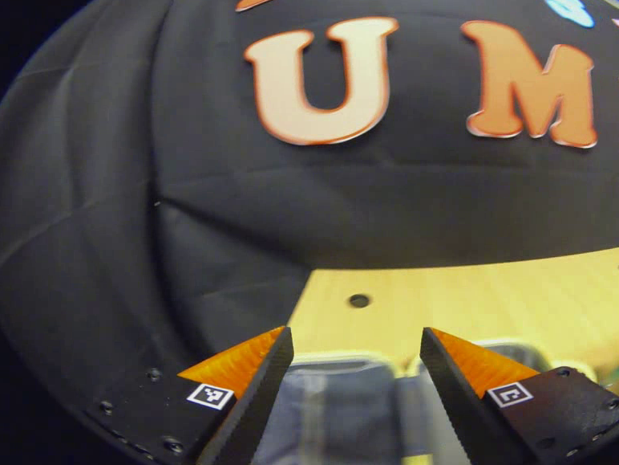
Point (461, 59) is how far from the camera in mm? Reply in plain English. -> Estimated at 300 mm.
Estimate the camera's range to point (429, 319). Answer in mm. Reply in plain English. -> Close to 441 mm.
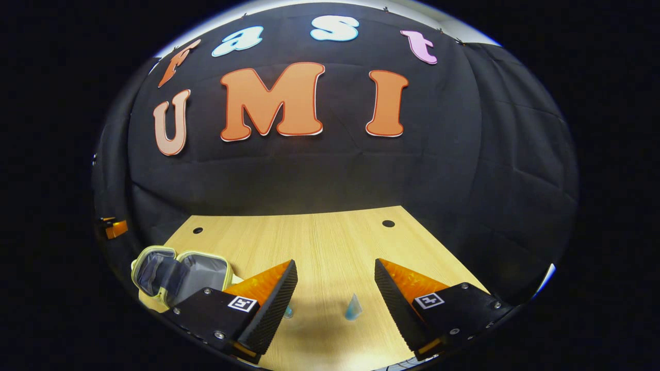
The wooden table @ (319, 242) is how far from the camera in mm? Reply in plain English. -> Estimated at 546 mm.
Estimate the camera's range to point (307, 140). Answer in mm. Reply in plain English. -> Close to 556 mm.
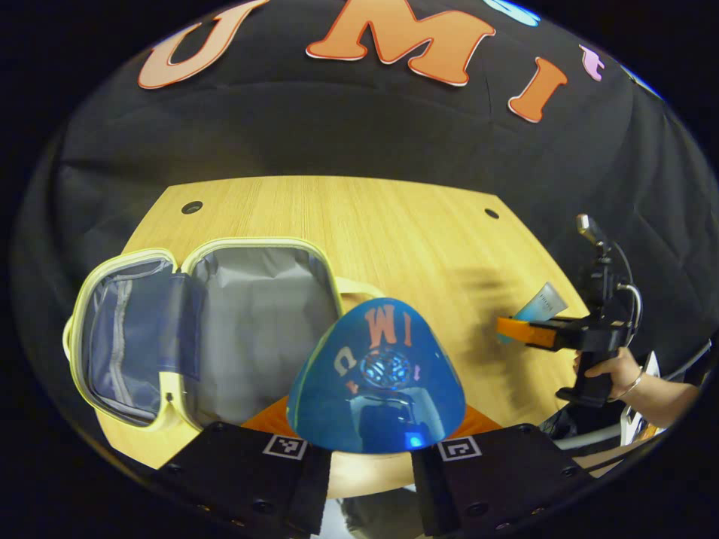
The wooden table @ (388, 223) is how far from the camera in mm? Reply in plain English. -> Estimated at 521 mm.
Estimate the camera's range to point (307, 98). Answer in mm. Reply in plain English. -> Close to 400 mm.
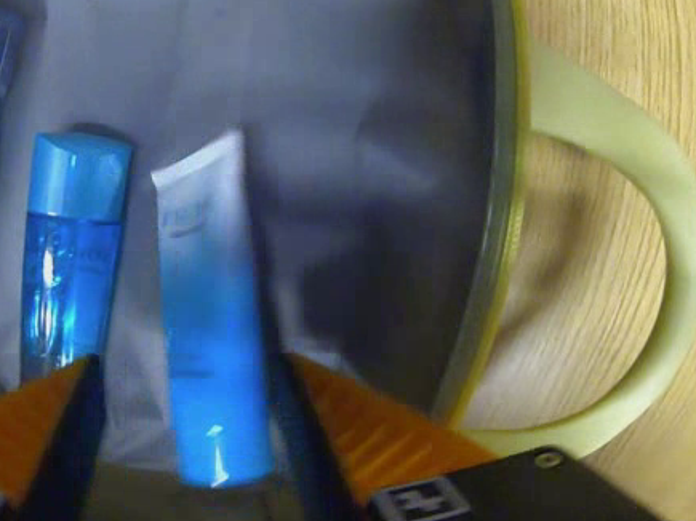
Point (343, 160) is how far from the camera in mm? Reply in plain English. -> Estimated at 182 mm.
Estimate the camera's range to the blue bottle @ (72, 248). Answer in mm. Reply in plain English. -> Close to 177 mm.
